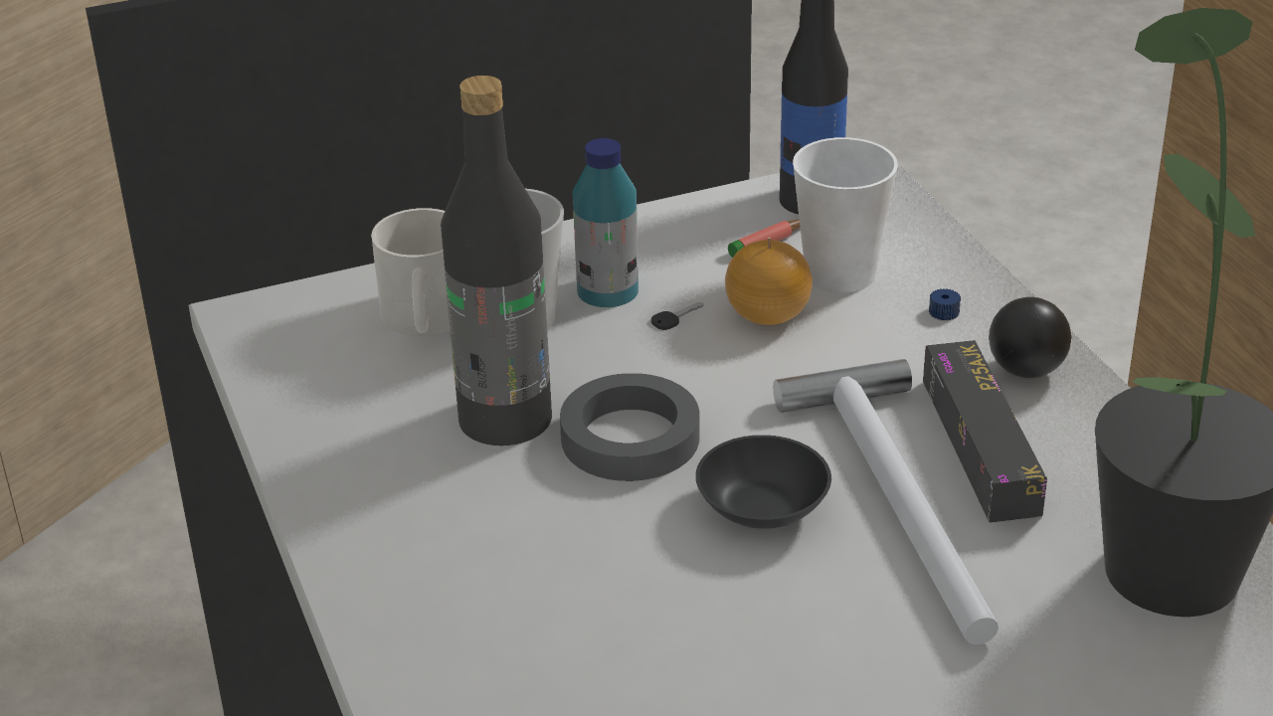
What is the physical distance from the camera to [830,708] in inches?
52.90

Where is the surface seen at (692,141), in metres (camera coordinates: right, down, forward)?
(0.065, -0.249, 2.294)

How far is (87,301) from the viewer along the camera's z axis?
2.88 meters

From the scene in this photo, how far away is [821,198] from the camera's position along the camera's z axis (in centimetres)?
169.8

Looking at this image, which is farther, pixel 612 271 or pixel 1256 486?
pixel 612 271

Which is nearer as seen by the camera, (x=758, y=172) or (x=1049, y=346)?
(x=1049, y=346)

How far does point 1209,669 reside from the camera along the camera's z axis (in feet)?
4.48

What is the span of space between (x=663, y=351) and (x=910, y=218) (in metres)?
0.31

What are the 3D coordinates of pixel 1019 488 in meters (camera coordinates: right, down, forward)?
(0.285, 0.097, 1.483)

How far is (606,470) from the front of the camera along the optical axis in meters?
1.55

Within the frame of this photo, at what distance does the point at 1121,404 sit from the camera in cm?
141.2

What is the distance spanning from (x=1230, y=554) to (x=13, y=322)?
1.91 m

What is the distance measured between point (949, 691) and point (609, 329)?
1.649 ft

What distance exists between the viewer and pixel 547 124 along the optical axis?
220.9 centimetres

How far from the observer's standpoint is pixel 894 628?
4.613 feet

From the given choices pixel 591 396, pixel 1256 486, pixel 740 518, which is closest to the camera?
pixel 1256 486

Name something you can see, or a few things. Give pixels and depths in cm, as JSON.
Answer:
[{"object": "ball", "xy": [1029, 337], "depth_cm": 160.6}, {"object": "hammer", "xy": [894, 477], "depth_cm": 150.7}]

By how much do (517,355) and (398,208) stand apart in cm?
69.2
